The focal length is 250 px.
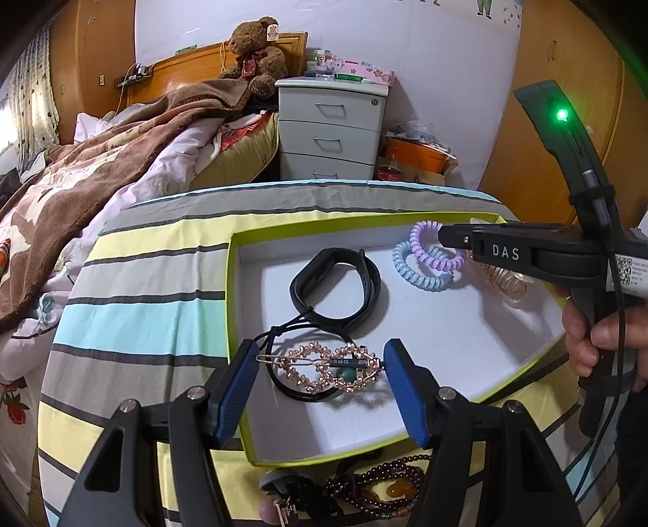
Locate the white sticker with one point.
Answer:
(632, 273)

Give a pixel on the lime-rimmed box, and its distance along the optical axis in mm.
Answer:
(233, 308), 138 mm

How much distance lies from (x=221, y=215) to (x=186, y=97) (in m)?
0.905

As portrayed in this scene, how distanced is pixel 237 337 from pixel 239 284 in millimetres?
45

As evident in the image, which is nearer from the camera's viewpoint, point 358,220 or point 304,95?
point 358,220

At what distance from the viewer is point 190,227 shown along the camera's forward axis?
0.220 m

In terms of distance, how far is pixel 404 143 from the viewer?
955 mm

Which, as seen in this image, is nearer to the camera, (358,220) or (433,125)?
(358,220)

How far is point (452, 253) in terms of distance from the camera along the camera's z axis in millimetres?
204

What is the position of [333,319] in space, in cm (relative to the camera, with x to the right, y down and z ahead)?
(0.8, 2.4, 14.7)

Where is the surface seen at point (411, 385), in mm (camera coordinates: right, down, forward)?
(33, 38, 80)

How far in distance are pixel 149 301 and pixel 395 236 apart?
0.696 ft

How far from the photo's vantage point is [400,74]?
0.869 metres

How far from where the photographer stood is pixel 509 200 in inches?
31.03

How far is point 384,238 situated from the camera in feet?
0.679

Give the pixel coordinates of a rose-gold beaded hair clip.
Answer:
(324, 367)

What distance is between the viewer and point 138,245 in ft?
0.663

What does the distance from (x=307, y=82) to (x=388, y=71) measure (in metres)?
0.431

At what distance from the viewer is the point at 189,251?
199 mm

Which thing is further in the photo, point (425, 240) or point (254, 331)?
point (425, 240)
